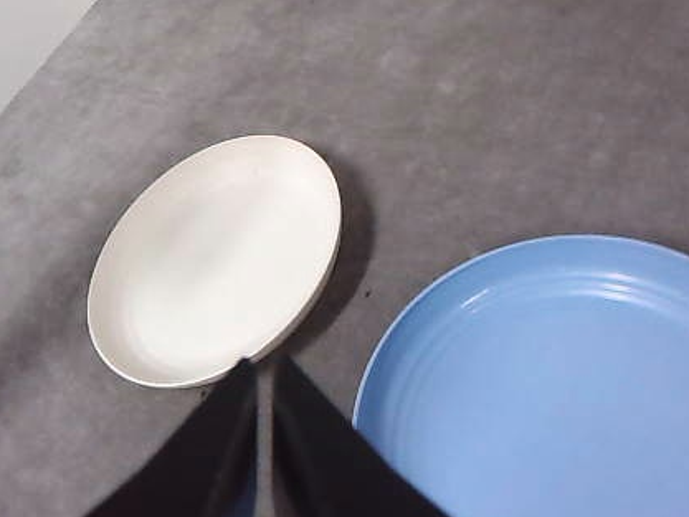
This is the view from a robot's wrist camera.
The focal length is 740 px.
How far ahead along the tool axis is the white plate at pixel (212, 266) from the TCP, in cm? around 36.7 cm
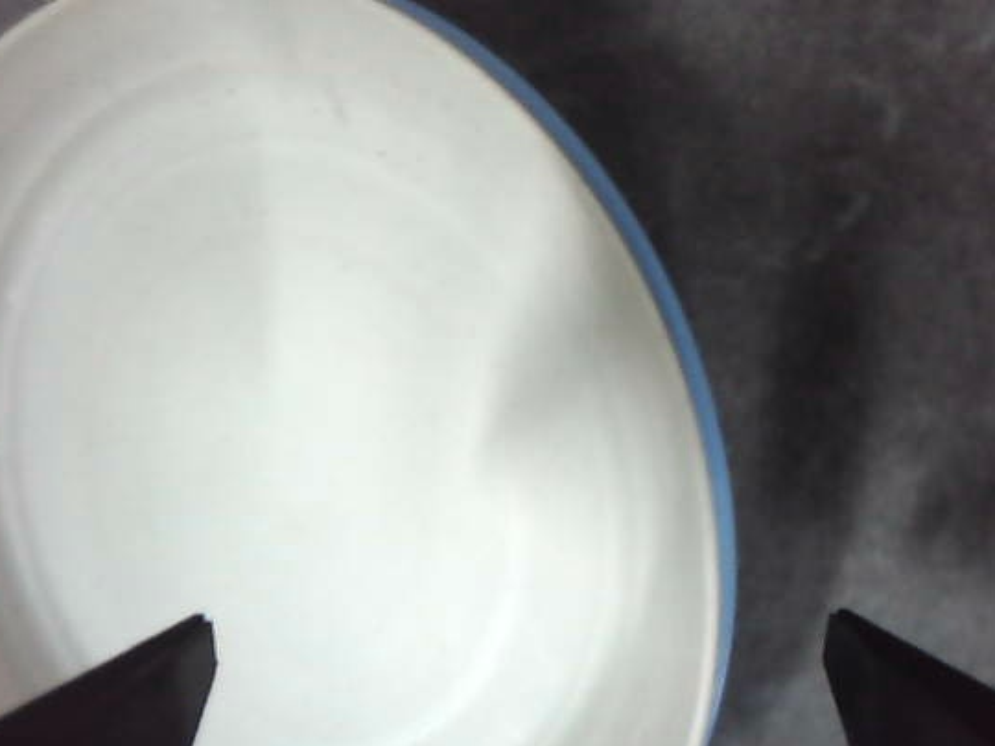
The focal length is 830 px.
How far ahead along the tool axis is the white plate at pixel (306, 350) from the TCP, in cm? around 7.0 cm
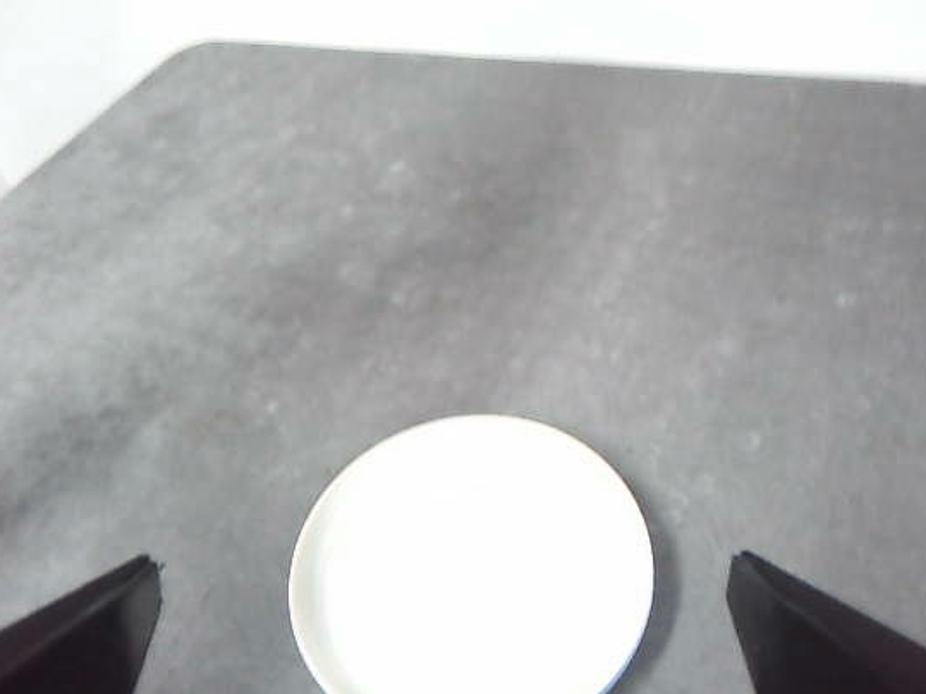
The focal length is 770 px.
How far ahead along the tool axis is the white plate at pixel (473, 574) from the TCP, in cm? around 28.3 cm
